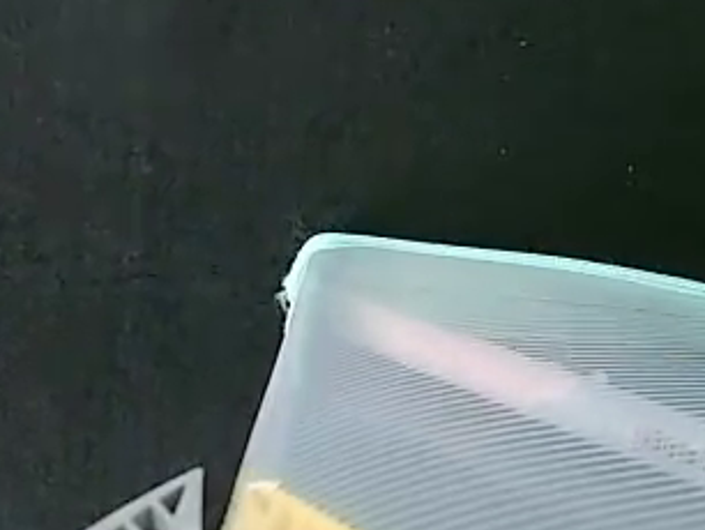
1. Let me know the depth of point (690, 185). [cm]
approx. 24.2cm
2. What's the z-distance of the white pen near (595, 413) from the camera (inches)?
approx. 8.3in
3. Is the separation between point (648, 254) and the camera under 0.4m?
yep
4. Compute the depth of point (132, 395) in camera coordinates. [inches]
approx. 9.6in
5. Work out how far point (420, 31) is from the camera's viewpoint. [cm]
approx. 23.7cm
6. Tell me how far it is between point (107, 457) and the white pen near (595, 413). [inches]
approx. 4.5in
